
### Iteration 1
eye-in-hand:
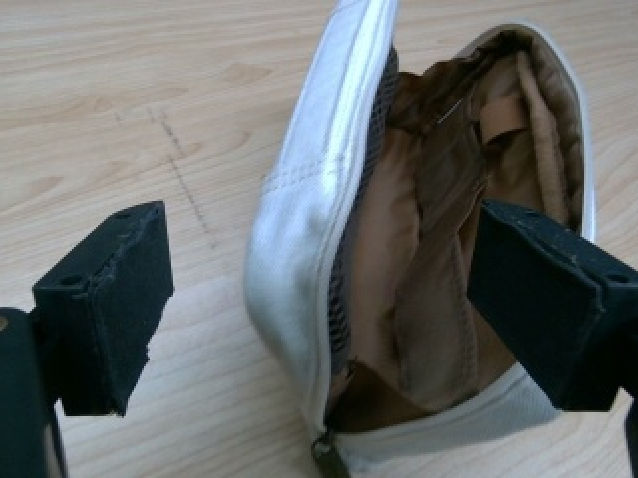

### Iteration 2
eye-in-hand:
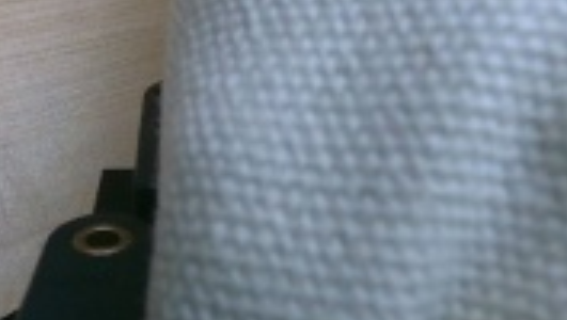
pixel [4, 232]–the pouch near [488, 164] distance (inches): 3.7
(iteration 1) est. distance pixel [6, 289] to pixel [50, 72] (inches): 6.8
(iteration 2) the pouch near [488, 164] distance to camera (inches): 2.4
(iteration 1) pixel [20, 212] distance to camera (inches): 8.6
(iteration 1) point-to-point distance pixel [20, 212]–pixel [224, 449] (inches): 6.4
